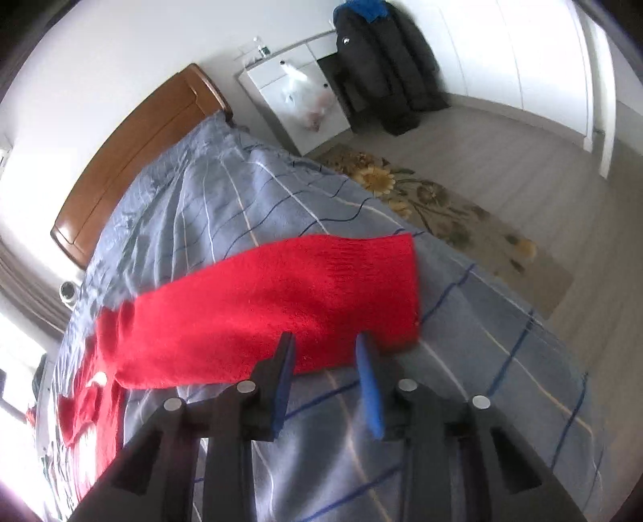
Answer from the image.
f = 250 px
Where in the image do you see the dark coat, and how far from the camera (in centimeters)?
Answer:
(x=386, y=68), 106 cm
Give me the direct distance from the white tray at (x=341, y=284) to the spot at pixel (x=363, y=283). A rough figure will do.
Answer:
This photo doesn't show any white tray.
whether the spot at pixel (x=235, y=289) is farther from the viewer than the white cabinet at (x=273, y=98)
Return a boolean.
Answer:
false
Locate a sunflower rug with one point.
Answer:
(x=434, y=201)
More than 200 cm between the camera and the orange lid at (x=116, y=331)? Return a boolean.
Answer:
I can't find the orange lid in this picture.
